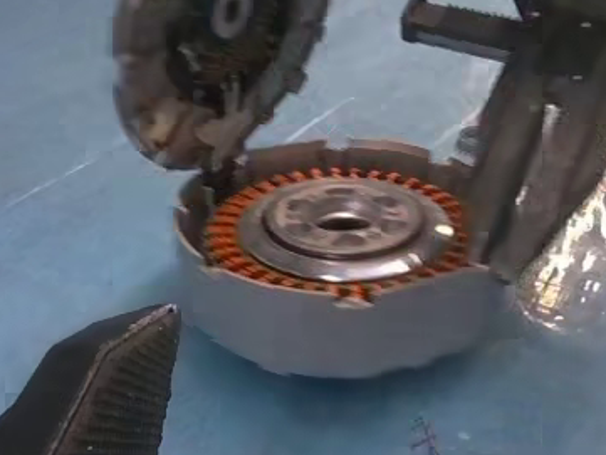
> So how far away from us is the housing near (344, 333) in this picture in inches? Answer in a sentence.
The camera sees the housing near (344, 333) at a depth of 6.1in.
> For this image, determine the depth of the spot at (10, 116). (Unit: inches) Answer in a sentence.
The photo places the spot at (10, 116) at a depth of 13.0in.
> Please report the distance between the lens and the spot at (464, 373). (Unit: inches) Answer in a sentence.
The spot at (464, 373) is at a depth of 7.2in.
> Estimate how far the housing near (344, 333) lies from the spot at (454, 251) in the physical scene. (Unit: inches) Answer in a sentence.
Measured in 3D, the distance from the spot at (454, 251) to the housing near (344, 333) is 1.6in.
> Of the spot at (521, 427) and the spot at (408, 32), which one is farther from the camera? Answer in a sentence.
Looking at the spot at (408, 32) and the spot at (521, 427), the one further back is the spot at (408, 32).
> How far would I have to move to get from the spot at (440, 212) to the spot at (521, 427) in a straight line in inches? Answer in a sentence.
The straight-line distance between the spot at (440, 212) and the spot at (521, 427) is 2.4in.
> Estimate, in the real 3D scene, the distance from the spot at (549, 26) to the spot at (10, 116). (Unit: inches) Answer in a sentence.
The estimated distance from the spot at (10, 116) to the spot at (549, 26) is 10.2in.
